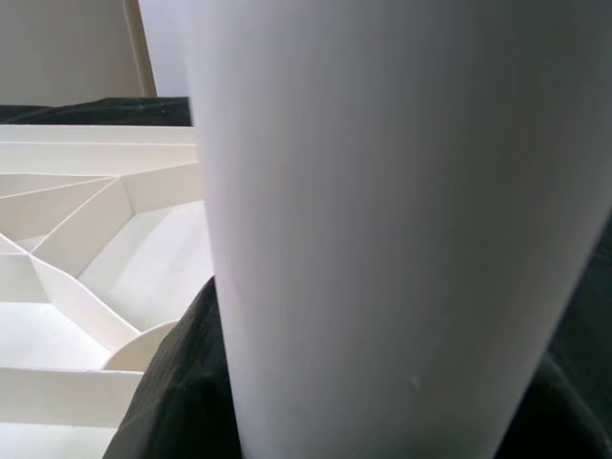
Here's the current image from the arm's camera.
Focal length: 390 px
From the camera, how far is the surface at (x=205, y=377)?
Close to 59 mm.
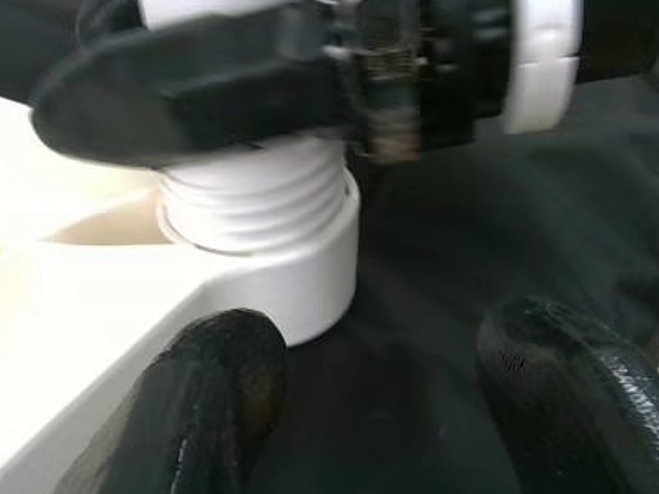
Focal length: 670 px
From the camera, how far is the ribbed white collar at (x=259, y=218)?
Close to 147 mm.
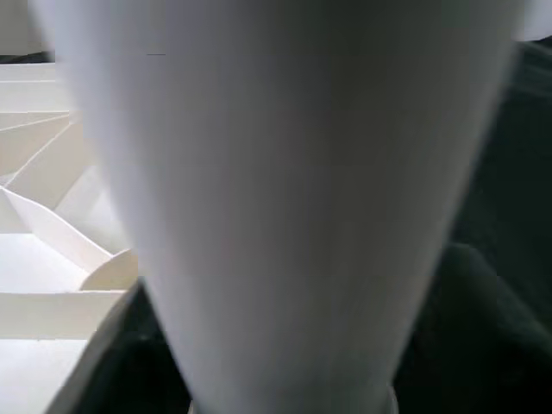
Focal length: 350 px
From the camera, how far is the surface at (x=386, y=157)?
Close to 46 mm.
